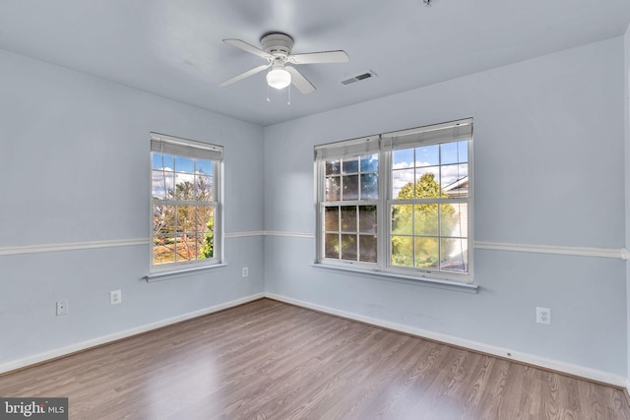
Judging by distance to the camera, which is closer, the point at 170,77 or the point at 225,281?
the point at 170,77

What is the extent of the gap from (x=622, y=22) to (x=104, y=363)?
4.59m

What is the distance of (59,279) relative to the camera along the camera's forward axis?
8.71 feet

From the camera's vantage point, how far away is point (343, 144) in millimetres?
3742

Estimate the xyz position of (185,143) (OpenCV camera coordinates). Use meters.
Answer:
(-1.53, -0.79, 3.62)

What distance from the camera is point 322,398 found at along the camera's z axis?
81.7 inches

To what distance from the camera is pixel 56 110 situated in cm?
266

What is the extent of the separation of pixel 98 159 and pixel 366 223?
2826 mm

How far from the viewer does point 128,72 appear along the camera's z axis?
9.07 feet

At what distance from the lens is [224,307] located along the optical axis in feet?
13.0

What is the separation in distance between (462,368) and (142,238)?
10.6 ft

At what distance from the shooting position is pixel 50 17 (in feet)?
6.49

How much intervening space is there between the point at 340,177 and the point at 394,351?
206 centimetres

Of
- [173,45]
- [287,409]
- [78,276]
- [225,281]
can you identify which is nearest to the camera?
[287,409]

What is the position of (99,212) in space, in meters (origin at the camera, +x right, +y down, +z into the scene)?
(-2.04, 0.03, 2.91)

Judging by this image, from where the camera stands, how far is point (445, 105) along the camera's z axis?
2980 millimetres

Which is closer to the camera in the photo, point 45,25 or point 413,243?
point 45,25

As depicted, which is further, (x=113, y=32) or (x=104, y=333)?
(x=104, y=333)

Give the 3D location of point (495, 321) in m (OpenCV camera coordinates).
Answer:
(1.58, 0.98, 2.69)

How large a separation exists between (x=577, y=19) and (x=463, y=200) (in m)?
1.51

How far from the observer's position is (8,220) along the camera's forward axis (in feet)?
7.95

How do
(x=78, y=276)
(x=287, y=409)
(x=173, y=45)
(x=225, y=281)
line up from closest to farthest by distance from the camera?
(x=287, y=409) → (x=173, y=45) → (x=78, y=276) → (x=225, y=281)

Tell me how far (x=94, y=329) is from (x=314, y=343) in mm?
2052
